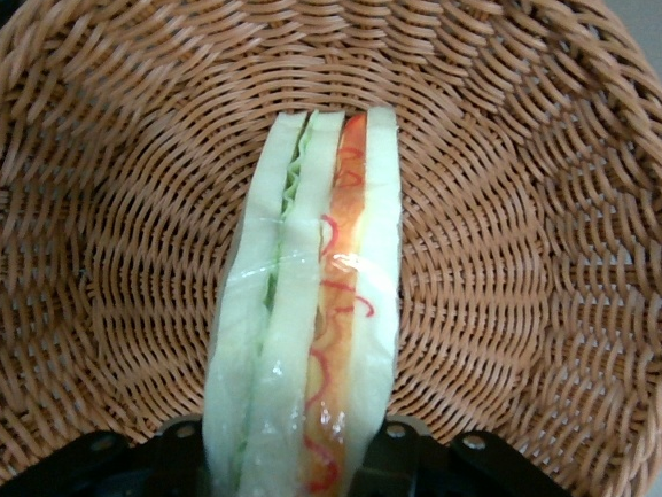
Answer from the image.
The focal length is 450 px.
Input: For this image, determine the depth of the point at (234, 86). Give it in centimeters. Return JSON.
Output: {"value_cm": 19.4}
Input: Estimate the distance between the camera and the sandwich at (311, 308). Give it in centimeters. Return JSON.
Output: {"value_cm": 12.1}
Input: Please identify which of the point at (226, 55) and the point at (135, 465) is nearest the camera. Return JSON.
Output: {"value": "point at (135, 465)"}
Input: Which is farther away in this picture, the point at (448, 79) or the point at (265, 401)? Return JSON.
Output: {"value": "point at (448, 79)"}
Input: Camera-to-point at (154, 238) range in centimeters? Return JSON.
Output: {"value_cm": 20.5}
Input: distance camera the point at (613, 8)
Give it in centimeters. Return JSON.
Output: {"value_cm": 20.5}
